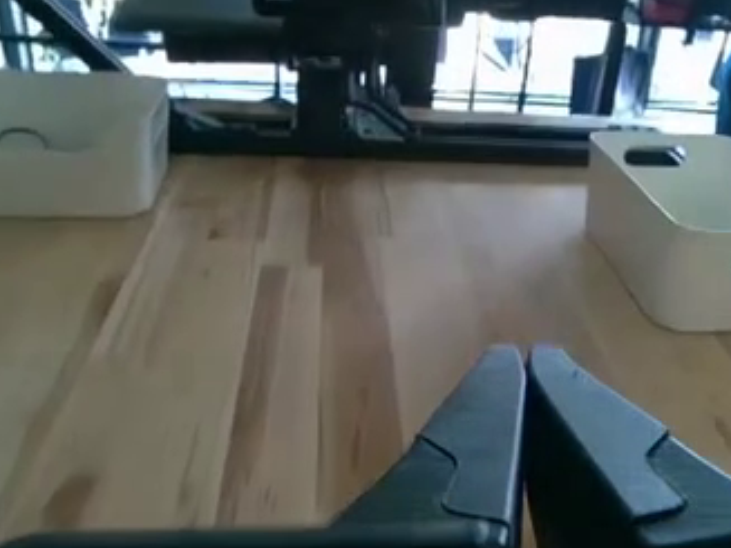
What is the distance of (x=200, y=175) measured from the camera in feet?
2.239

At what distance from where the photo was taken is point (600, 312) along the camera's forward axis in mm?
495

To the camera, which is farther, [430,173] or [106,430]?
[430,173]

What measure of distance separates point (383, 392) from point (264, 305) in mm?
118

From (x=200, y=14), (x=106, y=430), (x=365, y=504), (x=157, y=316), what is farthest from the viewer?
(x=200, y=14)

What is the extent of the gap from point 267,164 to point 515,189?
0.242 m

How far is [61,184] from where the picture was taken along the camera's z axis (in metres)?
0.574

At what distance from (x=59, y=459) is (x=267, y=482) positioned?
10.0cm

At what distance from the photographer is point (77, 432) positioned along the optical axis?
384 mm

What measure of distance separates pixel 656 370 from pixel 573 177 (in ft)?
1.071

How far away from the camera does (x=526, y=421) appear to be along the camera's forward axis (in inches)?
3.21

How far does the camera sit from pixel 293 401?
408 millimetres

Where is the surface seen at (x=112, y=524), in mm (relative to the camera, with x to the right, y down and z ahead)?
(-108, 109, 333)

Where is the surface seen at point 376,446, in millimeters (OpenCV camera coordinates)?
(7, 88, 377)

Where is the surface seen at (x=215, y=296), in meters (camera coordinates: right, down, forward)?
(-0.097, 0.015, 0.500)

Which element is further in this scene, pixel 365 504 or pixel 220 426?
pixel 220 426

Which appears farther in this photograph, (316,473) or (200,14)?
(200,14)

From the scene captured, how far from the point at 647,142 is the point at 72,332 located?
467 mm

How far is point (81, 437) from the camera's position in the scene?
381mm

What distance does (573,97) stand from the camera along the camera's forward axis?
10.146 ft

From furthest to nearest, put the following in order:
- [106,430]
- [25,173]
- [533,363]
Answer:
[25,173] > [106,430] > [533,363]

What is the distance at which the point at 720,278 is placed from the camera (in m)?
0.451

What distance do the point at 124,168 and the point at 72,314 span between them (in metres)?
0.144
